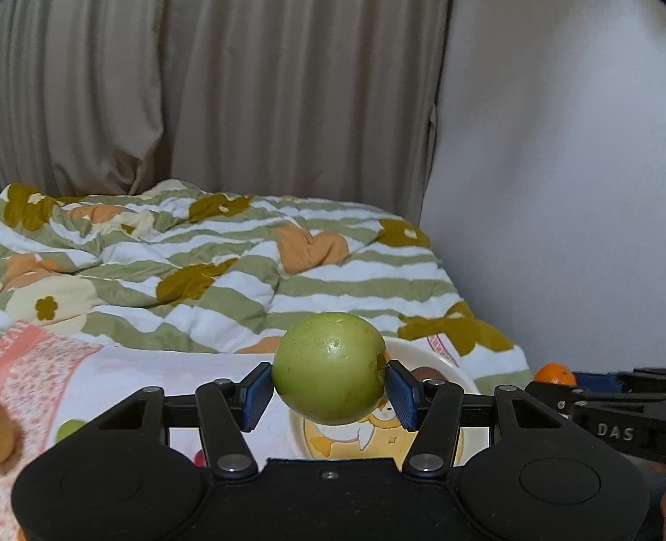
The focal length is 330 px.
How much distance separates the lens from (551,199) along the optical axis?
0.68 metres

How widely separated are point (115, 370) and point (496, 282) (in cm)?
96.7

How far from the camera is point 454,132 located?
3.579ft

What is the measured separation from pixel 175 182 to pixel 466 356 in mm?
1223

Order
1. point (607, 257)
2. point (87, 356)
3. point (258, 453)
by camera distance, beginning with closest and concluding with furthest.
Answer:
point (258, 453) < point (87, 356) < point (607, 257)

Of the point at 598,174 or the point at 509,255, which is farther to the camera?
the point at 509,255

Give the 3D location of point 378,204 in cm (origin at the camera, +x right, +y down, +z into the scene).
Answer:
(21.4, -31.2, 151.3)

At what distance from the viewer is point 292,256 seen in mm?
853

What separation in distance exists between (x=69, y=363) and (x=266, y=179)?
120.0cm

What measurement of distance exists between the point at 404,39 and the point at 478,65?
1.140 feet

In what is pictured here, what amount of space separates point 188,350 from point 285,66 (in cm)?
110.8

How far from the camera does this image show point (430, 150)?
1.24 m

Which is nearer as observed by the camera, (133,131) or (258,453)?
(258,453)

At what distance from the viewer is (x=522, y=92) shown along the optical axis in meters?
0.72

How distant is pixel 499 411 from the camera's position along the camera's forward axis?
8.1 cm

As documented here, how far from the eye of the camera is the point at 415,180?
1330 mm

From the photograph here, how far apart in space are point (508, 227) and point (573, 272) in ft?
0.89

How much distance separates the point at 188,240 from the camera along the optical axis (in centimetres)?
89.8

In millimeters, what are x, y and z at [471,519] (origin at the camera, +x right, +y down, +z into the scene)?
(25, 43, 41)

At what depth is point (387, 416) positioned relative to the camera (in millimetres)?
302

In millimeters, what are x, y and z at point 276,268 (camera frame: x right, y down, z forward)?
(-140, -7, 799)

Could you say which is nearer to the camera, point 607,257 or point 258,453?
point 258,453

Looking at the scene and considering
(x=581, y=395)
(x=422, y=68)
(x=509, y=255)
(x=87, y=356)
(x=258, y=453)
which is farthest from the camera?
(x=422, y=68)
